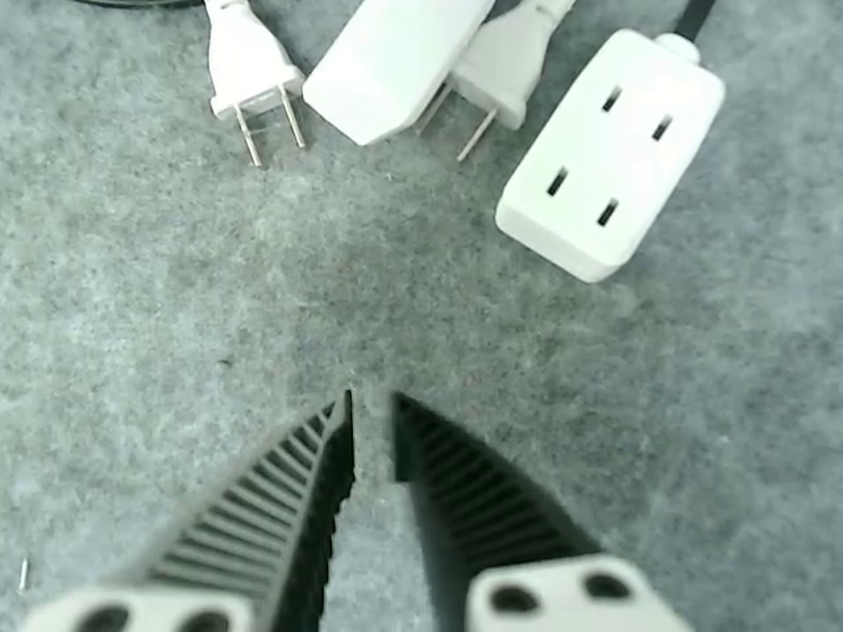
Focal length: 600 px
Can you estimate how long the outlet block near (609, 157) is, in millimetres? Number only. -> 52
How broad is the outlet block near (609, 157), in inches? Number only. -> 1
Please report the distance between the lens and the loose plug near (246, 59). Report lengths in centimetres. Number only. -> 12
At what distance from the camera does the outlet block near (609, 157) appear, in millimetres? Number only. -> 102
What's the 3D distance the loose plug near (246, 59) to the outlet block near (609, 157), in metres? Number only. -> 0.07
